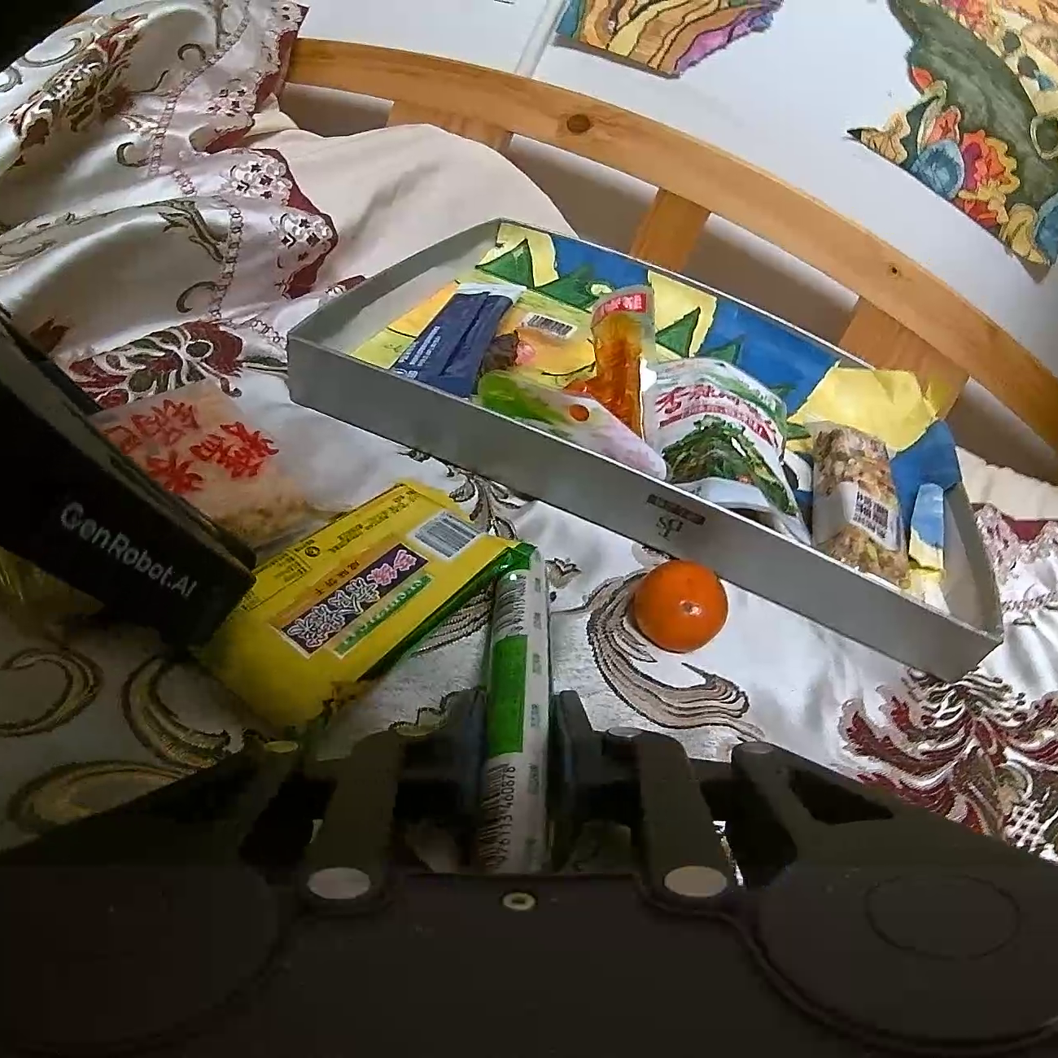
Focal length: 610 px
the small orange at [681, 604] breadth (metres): 0.033
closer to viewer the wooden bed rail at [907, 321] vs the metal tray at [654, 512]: metal tray
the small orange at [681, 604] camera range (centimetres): 20.8
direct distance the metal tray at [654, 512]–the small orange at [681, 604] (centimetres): 4.3
